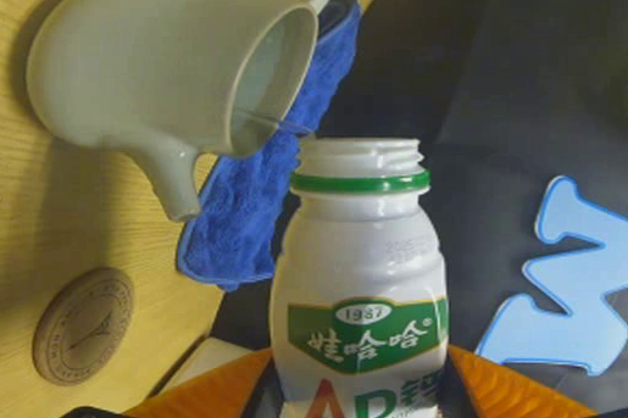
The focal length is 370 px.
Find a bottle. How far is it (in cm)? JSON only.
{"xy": [359, 291], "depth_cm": 9.7}
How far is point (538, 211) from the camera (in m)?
0.448
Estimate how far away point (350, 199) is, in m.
0.096
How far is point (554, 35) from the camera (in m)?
0.433
